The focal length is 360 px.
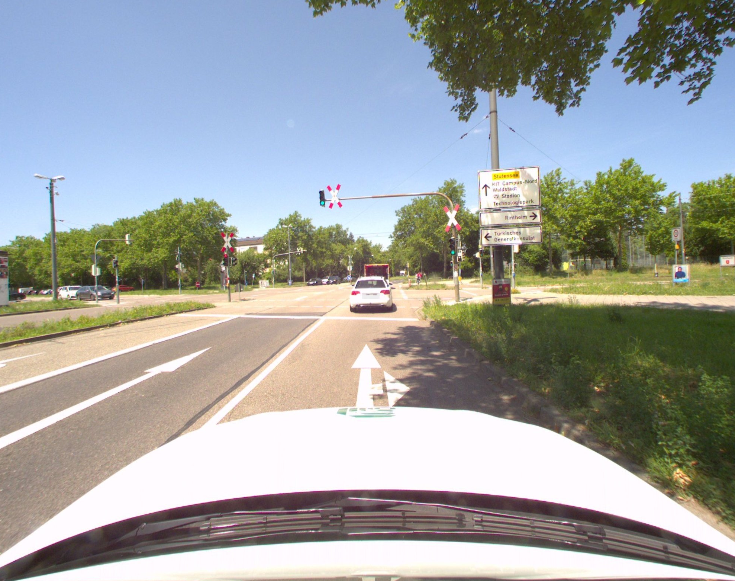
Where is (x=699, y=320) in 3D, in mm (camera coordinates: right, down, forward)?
(8120, 713, 9059)

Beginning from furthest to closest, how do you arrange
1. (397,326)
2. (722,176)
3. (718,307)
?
(722,176) → (718,307) → (397,326)

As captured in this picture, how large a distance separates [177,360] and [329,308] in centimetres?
1017

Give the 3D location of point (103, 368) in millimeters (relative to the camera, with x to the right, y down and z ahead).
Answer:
(-4658, 1335, 6351)

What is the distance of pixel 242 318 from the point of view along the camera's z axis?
44.1 ft

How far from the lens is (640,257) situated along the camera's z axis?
52647 mm

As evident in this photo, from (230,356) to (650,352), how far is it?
707cm

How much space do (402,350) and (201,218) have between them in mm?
66645

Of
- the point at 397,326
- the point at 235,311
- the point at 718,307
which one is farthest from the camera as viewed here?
the point at 235,311

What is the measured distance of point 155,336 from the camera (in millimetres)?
9629

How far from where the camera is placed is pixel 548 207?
157 ft

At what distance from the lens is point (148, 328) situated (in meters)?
11.2

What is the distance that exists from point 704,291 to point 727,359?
46.7 feet

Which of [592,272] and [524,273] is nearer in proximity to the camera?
[592,272]

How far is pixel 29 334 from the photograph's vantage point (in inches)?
373

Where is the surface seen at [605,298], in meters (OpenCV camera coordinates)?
(10.20, 0.30, 15.72)

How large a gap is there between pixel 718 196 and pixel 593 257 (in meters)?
16.0

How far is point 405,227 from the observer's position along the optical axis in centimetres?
6196

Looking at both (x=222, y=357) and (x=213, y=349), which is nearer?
(x=222, y=357)

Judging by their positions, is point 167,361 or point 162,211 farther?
point 162,211

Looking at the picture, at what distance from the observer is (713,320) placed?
8819 mm

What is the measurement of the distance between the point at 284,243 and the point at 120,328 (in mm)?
64575

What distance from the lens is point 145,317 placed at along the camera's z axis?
13888mm
